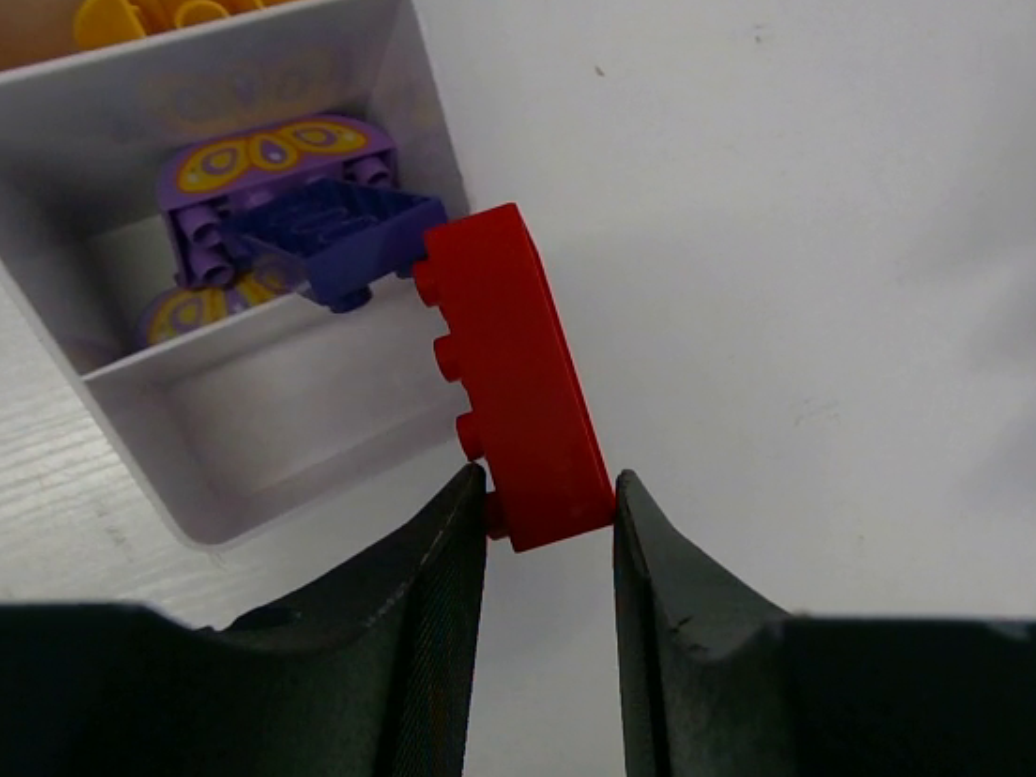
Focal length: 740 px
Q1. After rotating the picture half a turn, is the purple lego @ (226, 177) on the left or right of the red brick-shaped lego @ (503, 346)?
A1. Right

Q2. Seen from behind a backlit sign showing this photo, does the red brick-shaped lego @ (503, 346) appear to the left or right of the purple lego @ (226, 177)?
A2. Left

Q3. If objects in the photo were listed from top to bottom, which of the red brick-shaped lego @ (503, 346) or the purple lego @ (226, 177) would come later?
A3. The red brick-shaped lego

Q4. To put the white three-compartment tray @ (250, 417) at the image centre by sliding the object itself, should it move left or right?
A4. Right

